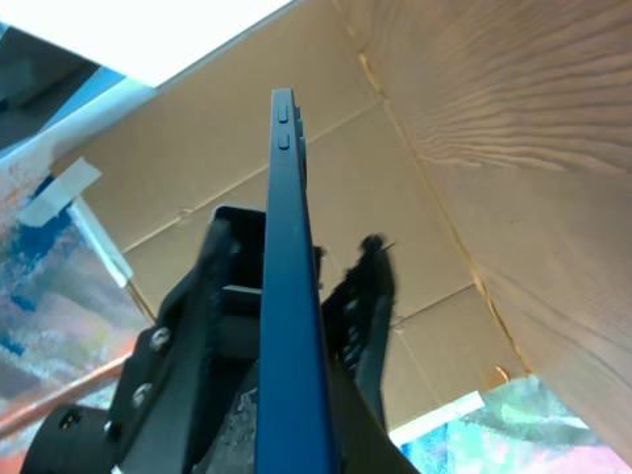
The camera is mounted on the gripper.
### Estimate how far from the lens the spot at x=30, y=290 is.
About 79.2 centimeters.

### Is the spot at x=616, y=73 at a shallower depth than the spot at x=461, y=217? True or false?
true

### Where along the depth axis is the spot at x=36, y=169, counting from the camera?
Roughly 74.5 centimeters.

### Report the depth value at the spot at x=450, y=452.
Somewhere near 90.9 centimeters.

